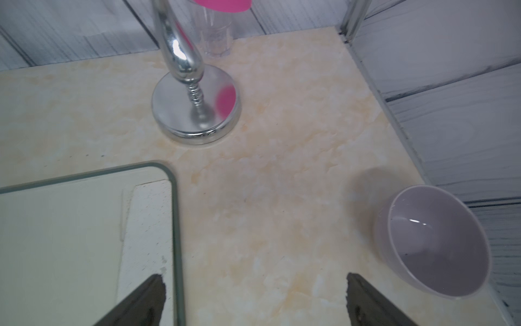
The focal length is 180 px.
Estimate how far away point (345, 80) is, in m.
0.368
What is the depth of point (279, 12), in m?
0.406
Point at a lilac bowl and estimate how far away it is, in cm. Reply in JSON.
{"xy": [434, 243], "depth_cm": 24.1}
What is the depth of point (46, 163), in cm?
26.5
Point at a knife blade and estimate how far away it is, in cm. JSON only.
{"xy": [146, 220], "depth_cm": 24.3}
